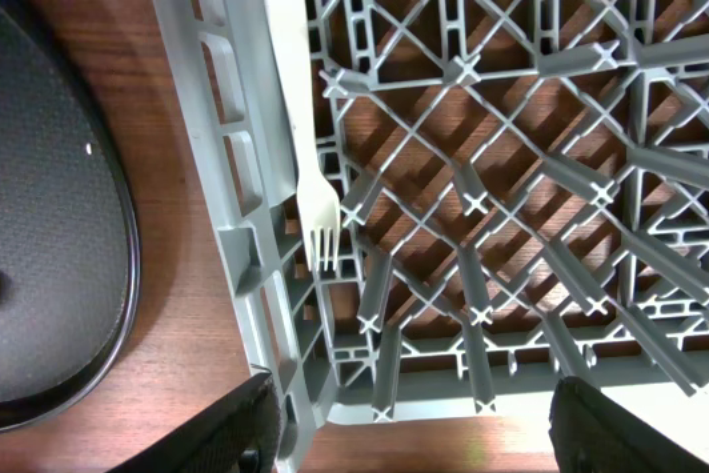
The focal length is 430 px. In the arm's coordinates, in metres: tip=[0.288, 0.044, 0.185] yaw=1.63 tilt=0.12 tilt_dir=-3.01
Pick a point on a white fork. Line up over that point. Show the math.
White fork: pixel (304, 147)
Spot straight below the gripper: (420, 208)
Error right in the image ≈ -0.065 m
Error up in the image ≈ 0.038 m
Image right, in the arm's axes = (cos(yaw), sin(yaw)) = (cos(1.63), sin(1.63)) = (-0.059, 0.998)
Image up, in the arm's axes = (-sin(yaw), cos(yaw)) = (-0.998, -0.059)
Move = error right × image right + error up × image up = -0.065 × (-0.059, 0.998) + 0.038 × (-0.998, -0.059) = (-0.034, -0.067) m
Target = tip + move = (0.288, 0.044) + (-0.034, -0.067) = (0.254, -0.023) m
Distance to move = √((-0.034)² + (-0.067)²) = 0.075 m
Already lined up (within 0.02 m)? 0.075 ≥ 0.02, so no
